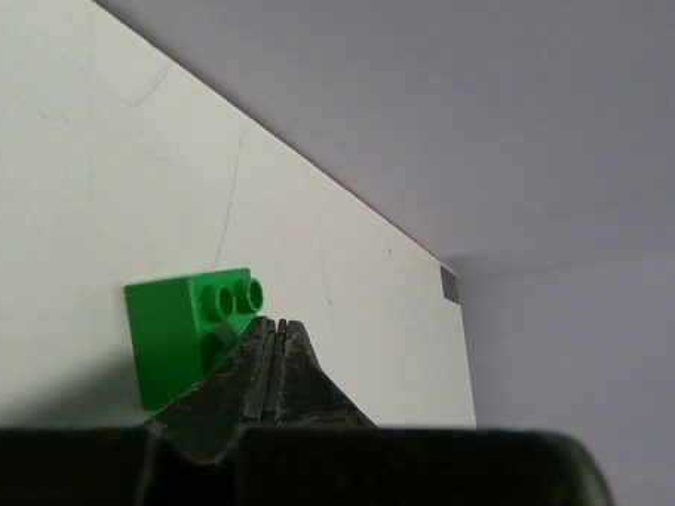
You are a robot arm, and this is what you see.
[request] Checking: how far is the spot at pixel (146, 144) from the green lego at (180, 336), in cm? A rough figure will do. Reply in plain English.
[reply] In the real scene, the spot at pixel (146, 144) and the green lego at (180, 336) are separated by 6 centimetres, point to point.
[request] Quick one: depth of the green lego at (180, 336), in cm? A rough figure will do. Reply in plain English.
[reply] The distance between the camera and the green lego at (180, 336) comes out to 13 centimetres.
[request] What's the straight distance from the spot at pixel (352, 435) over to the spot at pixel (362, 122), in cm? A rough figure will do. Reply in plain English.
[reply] A straight line from the spot at pixel (352, 435) to the spot at pixel (362, 122) would be 22 centimetres long.
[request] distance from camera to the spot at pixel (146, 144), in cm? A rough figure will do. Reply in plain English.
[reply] The spot at pixel (146, 144) lies at roughly 16 centimetres from the camera.
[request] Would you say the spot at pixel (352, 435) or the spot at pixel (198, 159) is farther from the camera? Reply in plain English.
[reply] Between the spot at pixel (352, 435) and the spot at pixel (198, 159), the more distant from the lens is the spot at pixel (198, 159).
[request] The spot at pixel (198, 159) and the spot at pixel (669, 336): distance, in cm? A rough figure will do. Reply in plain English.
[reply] The spot at pixel (198, 159) and the spot at pixel (669, 336) sit about 65 centimetres from each other.
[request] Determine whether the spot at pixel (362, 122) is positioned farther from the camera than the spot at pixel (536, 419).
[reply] no
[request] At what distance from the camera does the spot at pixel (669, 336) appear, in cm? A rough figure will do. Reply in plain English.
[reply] The spot at pixel (669, 336) sits 67 centimetres from the camera.
